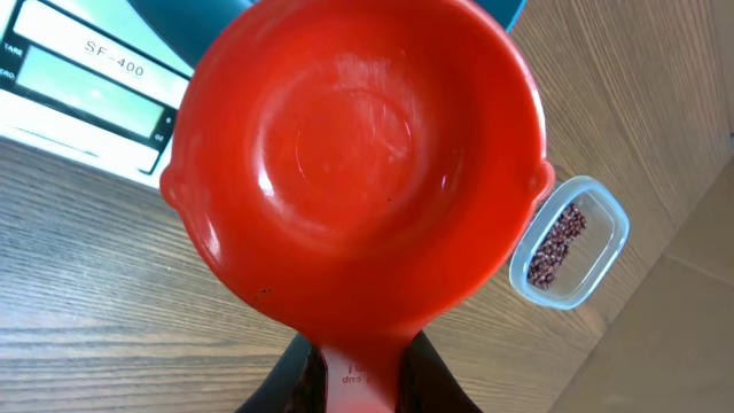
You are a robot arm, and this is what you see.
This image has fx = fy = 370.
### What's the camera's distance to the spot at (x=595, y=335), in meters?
0.695 meters.

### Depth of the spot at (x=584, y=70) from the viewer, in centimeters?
36.3 centimeters.

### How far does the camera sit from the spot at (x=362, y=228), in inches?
3.7 inches.

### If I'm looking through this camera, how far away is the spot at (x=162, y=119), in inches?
7.2 inches.

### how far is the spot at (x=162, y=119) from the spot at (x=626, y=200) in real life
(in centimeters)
58.7 centimeters.

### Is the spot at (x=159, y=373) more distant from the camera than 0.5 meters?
No.

